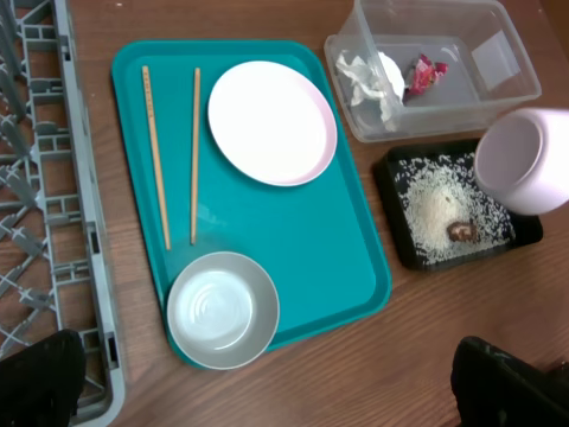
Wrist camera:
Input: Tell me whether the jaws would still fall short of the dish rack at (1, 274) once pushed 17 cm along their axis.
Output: Yep.
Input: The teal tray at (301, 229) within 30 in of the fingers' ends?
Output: Yep.
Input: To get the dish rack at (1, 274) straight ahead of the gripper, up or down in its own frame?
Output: down
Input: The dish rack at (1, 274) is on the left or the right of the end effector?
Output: left
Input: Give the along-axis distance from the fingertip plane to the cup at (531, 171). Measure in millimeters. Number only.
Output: 293
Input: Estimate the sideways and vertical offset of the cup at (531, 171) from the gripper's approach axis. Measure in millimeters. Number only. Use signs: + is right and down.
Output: 262, 58
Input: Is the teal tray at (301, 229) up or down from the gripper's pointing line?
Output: down
